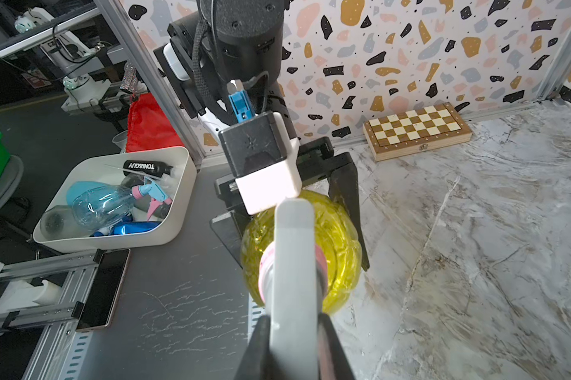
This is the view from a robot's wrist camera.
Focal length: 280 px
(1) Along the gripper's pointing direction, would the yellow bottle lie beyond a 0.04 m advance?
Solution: Yes
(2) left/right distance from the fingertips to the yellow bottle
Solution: 0.030 m to the right
